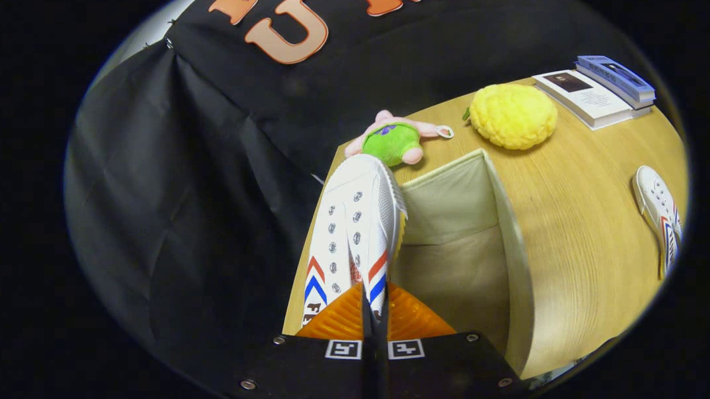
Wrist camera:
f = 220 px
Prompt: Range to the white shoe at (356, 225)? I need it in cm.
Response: about 14.8 cm

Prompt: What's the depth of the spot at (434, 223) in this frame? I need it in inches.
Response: about 10.3 in

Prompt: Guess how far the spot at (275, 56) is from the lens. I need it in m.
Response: about 0.572 m

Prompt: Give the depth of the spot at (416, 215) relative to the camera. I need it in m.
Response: about 0.252 m

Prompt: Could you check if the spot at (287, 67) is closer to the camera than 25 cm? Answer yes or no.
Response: no

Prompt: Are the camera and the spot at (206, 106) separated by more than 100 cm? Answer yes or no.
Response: no

